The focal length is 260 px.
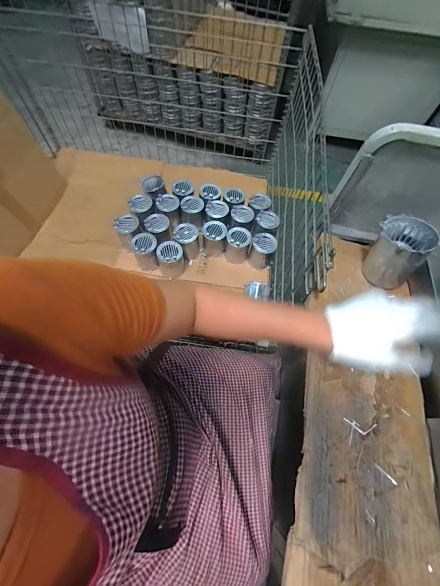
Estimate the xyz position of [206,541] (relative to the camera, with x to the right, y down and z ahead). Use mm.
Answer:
(-23, 432, 454)

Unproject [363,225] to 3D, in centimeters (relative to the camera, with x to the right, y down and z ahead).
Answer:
(33.5, -15.6, 61.1)

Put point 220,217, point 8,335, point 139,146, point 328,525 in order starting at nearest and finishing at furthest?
point 8,335 → point 328,525 → point 220,217 → point 139,146

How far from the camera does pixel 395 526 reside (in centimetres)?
36.7

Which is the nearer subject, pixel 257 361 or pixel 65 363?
pixel 65 363

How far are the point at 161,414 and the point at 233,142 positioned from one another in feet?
5.395

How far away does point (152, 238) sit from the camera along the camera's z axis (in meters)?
0.920

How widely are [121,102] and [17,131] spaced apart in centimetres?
73.0

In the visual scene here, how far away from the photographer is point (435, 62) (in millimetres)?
1353

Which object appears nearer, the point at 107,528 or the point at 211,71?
the point at 107,528

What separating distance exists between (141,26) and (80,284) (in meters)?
1.135

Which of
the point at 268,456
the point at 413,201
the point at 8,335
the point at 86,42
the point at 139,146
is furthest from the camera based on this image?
the point at 139,146

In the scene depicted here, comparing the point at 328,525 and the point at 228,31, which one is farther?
the point at 228,31

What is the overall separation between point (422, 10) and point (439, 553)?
191.8cm

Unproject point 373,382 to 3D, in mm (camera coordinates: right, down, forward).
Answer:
(266, 155, 455)

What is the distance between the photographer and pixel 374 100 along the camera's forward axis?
1596 millimetres

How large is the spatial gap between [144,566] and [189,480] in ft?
0.402

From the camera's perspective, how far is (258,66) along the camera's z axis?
1.192m

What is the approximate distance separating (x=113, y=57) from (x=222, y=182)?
77.7 cm

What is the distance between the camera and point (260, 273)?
1.012 meters

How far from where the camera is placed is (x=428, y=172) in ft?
1.555

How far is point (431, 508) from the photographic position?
375 mm

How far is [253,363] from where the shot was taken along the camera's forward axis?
2.126 ft
